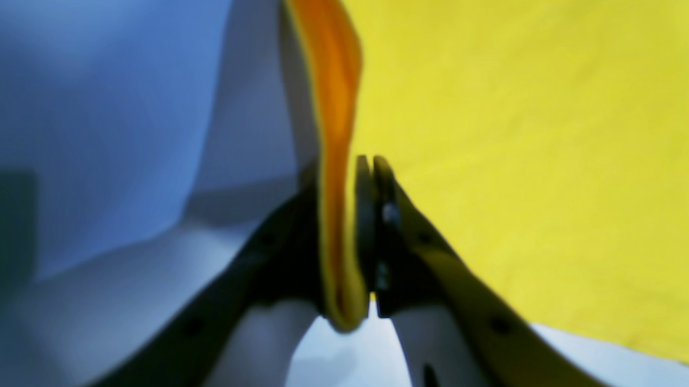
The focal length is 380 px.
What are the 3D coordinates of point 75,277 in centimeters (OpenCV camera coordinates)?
(-7.9, 2.4, 11.0)

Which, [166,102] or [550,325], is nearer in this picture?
[166,102]

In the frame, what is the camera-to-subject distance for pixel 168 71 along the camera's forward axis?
0.364 feet

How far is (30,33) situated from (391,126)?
10.4 cm

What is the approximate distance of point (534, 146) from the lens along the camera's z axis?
14.1 cm

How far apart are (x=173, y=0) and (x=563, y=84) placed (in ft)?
0.44

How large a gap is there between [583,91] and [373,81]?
0.276ft

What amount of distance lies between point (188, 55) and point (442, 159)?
8.8 centimetres

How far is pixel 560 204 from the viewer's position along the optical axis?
14.6 cm

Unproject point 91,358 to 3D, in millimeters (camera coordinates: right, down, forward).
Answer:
(-77, 50, 114)

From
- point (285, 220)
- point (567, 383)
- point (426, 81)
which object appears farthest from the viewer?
point (426, 81)

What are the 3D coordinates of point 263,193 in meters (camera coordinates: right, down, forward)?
(-0.026, 0.000, 0.122)

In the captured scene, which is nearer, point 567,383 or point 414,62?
point 567,383

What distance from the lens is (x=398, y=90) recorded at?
0.417 feet

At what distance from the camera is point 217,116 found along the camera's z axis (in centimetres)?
11.6

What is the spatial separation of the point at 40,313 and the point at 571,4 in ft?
0.66

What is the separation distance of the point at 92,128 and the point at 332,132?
0.226ft

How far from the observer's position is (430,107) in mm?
131

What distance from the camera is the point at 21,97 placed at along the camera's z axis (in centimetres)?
10.2

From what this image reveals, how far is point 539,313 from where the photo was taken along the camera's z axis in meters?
0.15

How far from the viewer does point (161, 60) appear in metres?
0.11

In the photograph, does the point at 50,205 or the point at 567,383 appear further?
the point at 50,205

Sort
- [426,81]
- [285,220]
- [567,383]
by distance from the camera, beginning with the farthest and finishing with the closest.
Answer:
[426,81], [285,220], [567,383]
